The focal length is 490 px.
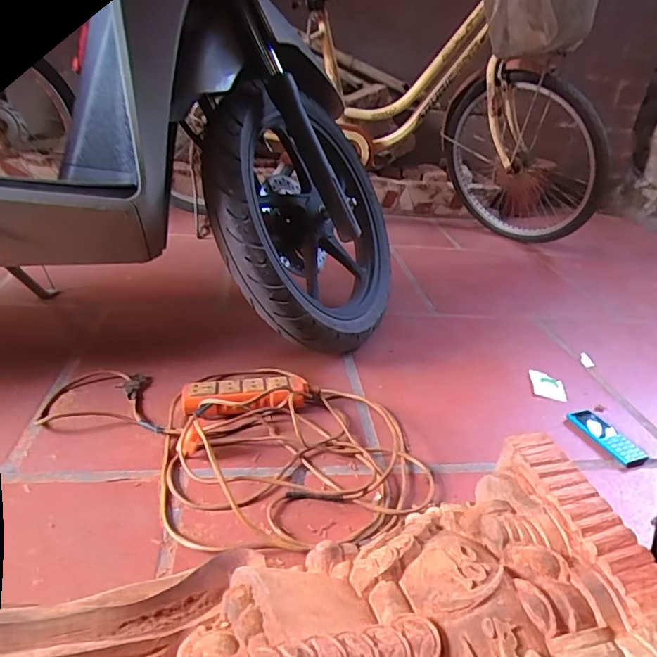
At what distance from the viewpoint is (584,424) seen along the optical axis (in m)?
0.868

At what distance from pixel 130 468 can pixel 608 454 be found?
29.10 inches

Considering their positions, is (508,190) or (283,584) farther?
(508,190)

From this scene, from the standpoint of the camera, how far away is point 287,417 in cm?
80.7

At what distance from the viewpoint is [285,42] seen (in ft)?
2.766

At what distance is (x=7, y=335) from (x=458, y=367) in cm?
86.3

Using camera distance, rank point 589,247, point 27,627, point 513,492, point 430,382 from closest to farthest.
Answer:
1. point 27,627
2. point 513,492
3. point 430,382
4. point 589,247

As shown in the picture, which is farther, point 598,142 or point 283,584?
point 598,142

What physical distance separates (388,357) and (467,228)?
1.215m

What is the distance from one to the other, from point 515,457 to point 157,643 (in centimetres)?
33.2

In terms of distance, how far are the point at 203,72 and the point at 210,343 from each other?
500 mm

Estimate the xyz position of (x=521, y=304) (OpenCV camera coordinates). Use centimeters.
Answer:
(53.0, -6.7, 135.2)

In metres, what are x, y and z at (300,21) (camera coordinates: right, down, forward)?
(-0.083, -0.920, 1.475)

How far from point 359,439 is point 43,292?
75.8cm

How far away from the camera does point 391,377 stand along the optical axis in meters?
0.949

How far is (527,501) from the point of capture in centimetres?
42.0

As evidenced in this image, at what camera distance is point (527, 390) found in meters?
0.954

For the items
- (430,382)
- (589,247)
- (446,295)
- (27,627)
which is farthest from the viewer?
(589,247)

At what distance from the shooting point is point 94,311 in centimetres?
105.7

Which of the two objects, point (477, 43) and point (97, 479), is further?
point (477, 43)

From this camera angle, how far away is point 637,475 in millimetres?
761

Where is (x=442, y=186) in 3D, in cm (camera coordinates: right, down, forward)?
(47.4, -59.4, 205.3)

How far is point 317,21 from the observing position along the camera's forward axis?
1.389 m
